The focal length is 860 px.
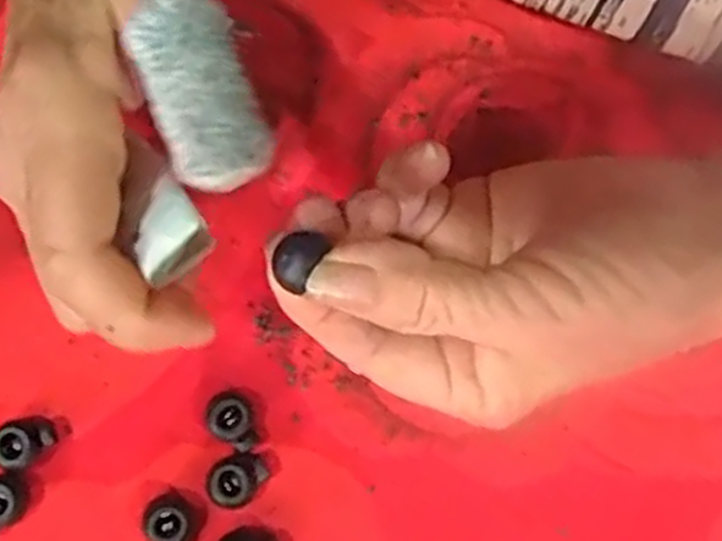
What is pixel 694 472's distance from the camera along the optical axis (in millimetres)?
275

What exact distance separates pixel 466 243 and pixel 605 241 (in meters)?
0.046

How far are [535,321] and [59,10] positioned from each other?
0.136m

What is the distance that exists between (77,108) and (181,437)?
11.8 centimetres

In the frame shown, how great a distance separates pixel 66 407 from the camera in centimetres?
26.5

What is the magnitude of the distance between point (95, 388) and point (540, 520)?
14.5cm

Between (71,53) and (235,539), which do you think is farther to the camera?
(235,539)

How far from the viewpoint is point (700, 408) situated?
0.278 m

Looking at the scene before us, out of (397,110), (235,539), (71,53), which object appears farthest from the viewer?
(397,110)

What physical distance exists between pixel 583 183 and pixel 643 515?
10.7 centimetres

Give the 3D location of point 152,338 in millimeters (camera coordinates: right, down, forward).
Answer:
(-50, 16, 200)

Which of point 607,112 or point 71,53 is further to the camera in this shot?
point 607,112

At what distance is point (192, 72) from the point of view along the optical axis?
0.182m

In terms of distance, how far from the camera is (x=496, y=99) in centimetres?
29.2

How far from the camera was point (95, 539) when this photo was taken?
0.857ft

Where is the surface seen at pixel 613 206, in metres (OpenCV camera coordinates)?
(0.067, -0.017, 0.233)

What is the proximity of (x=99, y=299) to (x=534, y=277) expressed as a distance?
10.3 centimetres

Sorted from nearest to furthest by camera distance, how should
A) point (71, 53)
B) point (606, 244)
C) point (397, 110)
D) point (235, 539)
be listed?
point (71, 53)
point (606, 244)
point (235, 539)
point (397, 110)

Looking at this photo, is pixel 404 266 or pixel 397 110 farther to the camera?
pixel 397 110

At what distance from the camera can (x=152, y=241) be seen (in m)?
0.197

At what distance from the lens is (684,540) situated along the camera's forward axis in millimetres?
272

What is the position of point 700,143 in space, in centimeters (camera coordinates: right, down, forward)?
(11.1, -4.2, 29.0)

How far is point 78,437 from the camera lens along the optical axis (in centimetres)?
26.4
